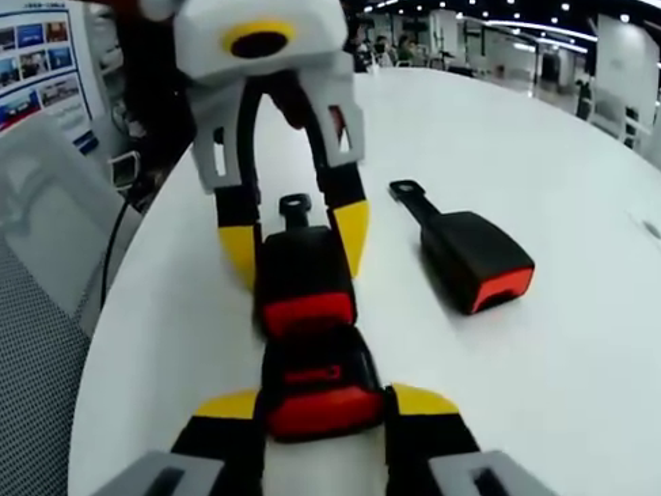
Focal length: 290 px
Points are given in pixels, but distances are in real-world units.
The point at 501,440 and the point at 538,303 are 3.7 inches apart.
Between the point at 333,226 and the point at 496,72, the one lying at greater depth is the point at 496,72.
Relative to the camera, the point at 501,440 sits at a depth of 3.6 inches.
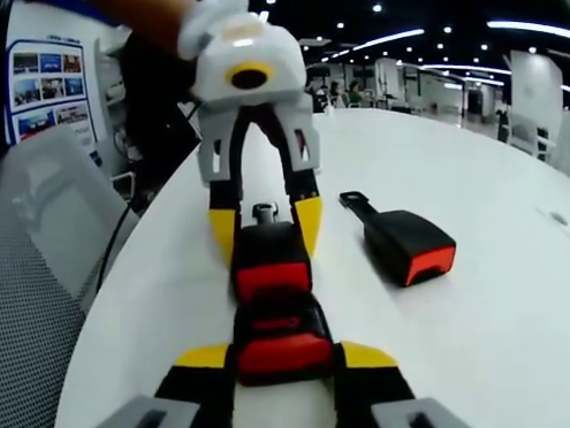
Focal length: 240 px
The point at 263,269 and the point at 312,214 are 2.5 inches apart.
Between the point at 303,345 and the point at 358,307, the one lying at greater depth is the point at 358,307.
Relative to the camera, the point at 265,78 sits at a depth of 5.4 inches.
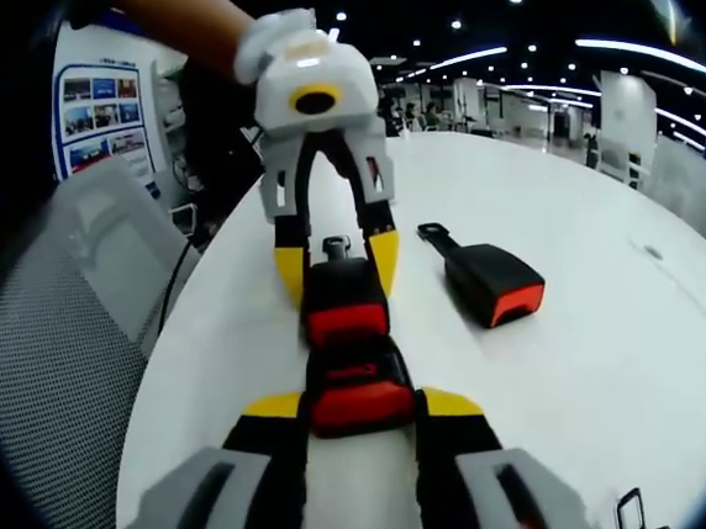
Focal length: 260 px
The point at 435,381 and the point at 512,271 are 3.5 inches apart.
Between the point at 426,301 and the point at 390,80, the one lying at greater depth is the point at 390,80.
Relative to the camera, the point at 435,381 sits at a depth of 5.0 inches.
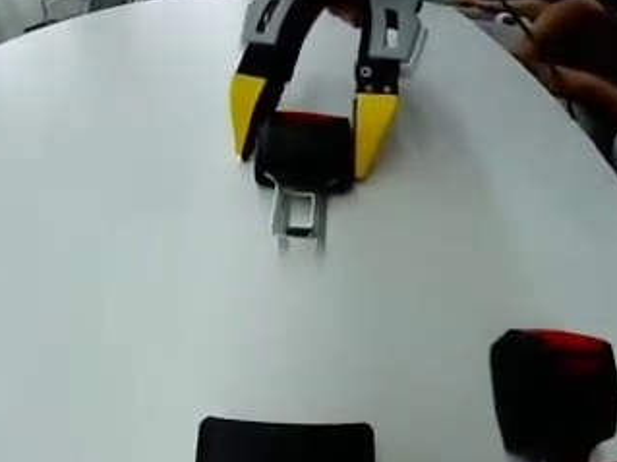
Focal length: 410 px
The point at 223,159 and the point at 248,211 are 1.9 inches apart.
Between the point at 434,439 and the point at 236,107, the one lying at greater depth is the point at 236,107.
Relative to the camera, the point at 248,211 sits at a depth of 8.0 inches.
